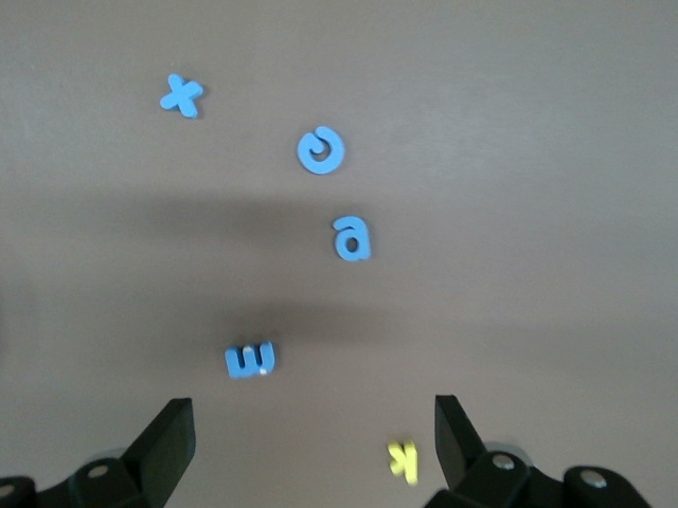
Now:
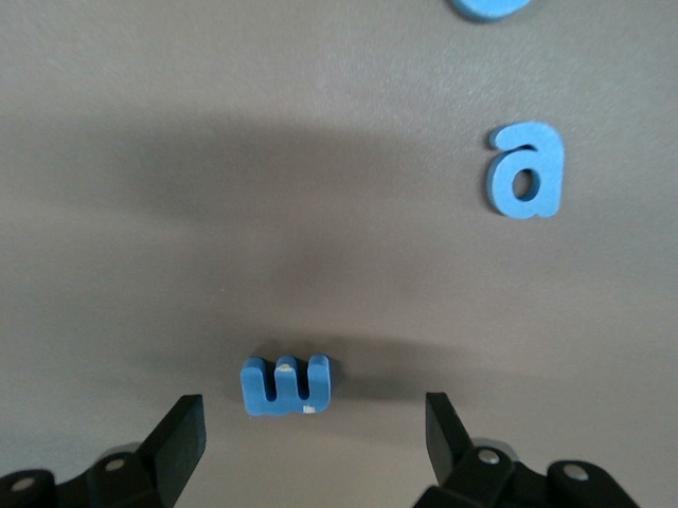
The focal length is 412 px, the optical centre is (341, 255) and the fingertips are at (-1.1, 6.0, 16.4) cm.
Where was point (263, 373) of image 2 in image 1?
[237, 352]
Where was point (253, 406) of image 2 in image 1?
[233, 373]
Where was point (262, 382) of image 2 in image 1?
[236, 357]
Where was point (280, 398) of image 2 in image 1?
[247, 366]
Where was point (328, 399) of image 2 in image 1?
[273, 363]
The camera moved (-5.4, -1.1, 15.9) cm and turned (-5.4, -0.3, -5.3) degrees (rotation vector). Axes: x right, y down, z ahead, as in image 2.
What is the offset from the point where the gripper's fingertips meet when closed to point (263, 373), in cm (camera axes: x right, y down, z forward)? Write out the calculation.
Match in image 1: (237, 352)
Lens distortion: small
Corrected for the turn = (237, 352) rotated by (5.4, 0.3, 5.3) degrees = (234, 302)
Shift in y = 302 - 373 = -71 px
Pixels from centre = 302 - 255 = 47 px
Depth = (focal length · move down - pixels from centre · move ahead) / shift = (412 · (-1.1) - 47 · 15.9) / (-71) = (-453.2 - 747.3) / (-71) = -1200.5 / (-71) = 16.9 cm
Right of the camera = (x - centre x) · depth / focal length = (263 - 341) · 16.9 / 412 = -3.2 cm
Down from the camera = (y - centre y) · depth / focal length = (373 - 255) · 16.9 / 412 = 4.8 cm
From the fingertips = (right, down, depth) - fingertips = (-3.2, 4.8, 16.9) - (-1.1, 6.0, 16.4) = (-2.1, -1.2, 0.5) cm
If I closed now, would that point be between the fingertips? maybe
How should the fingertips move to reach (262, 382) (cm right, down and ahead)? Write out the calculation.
Match in image 1: (236, 357)
Lens distortion: small
Corrected for the turn = (236, 357) rotated by (5.4, 0.3, 5.3) degrees = (233, 307)
Shift in y = 307 - 382 = -75 px
Pixels from centre = 307 - 255 = 52 px
Depth = (focal length · move down - pixels from centre · move ahead) / shift = (412 · (-1.1) - 52 · 15.9) / (-75) = (-453.2 - 826.8) / (-75) = -1280 / (-75) = 17.1 cm
Right of the camera = (x - centre x) · depth / focal length = (262 - 341) · 17.1 / 412 = -3.3 cm
Down from the camera = (y - centre y) · depth / focal length = (382 - 255) · 17.1 / 412 = 5.3 cm
From the fingertips = (right, down, depth) - fingertips = (-3.3, 5.3, 17.1) - (-1.1, 6.0, 16.4) = (-2.2, -0.7, 0.7) cm
If I closed now, would that point be between the fingertips? maybe
